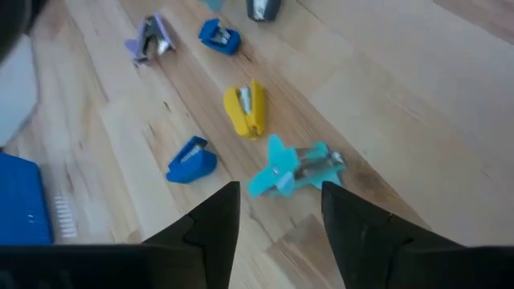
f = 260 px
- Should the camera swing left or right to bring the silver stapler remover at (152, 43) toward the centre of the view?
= left
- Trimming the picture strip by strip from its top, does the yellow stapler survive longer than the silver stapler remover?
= yes
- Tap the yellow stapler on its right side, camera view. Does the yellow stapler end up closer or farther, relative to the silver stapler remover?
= closer
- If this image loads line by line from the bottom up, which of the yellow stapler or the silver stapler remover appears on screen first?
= the yellow stapler
